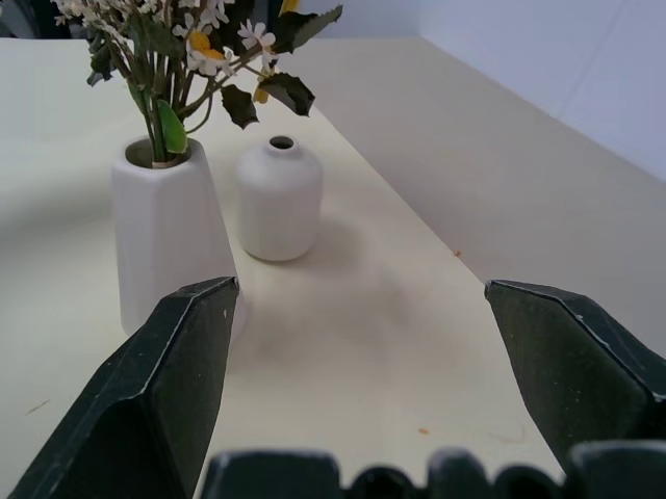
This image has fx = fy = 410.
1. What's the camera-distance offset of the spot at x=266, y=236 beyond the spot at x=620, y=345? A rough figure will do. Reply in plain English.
26 centimetres behind.
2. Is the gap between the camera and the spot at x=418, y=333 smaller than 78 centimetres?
yes
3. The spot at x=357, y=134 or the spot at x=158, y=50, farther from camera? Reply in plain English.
The spot at x=357, y=134 sits farther back.
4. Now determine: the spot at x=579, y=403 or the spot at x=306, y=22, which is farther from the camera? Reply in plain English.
The spot at x=306, y=22 is farther.
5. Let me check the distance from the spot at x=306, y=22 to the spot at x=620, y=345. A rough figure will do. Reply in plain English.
approx 18 centimetres
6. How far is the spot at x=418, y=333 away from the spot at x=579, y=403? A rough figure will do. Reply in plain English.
Estimated: 26 centimetres.
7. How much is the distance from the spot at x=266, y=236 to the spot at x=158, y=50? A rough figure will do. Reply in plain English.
approx 18 centimetres
